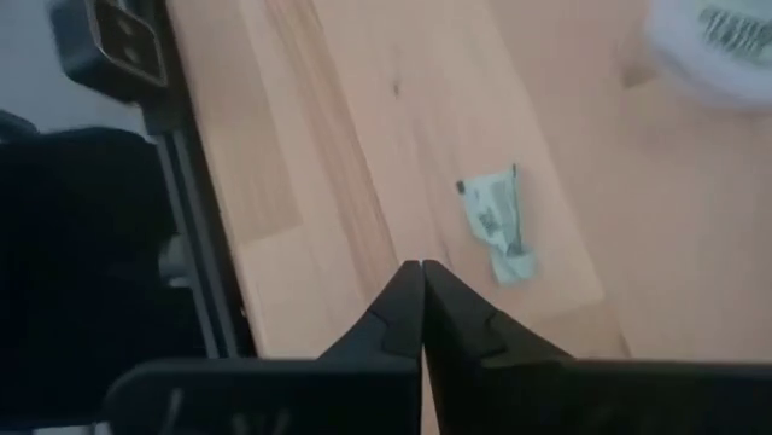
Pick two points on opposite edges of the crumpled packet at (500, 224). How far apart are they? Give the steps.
Real size ≈ 5.6 cm
Opposite edges: (486, 175), (517, 280)
Size in the image = sqrt((517 - 486)^2 + (280 - 175)^2) = 109 px
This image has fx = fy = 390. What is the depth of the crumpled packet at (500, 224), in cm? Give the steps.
Depth = focal length * real size / size in the image = 390 * 5.6 / 109 = 20.0 cm
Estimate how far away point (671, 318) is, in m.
0.182
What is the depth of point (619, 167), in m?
0.193
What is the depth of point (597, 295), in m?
0.189
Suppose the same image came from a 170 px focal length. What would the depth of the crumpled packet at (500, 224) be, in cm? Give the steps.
Depth = focal length * real size / size in the image = 170 * 5.6 / 109 = 8.7 cm
